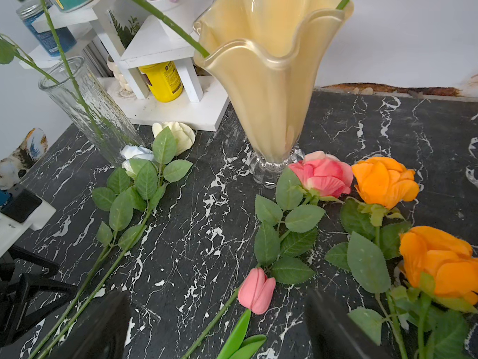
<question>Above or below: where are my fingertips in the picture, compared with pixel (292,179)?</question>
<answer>Below</answer>
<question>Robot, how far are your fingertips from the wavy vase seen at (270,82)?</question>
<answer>Around 172 mm</answer>
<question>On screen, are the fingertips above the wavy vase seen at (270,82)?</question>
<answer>No</answer>
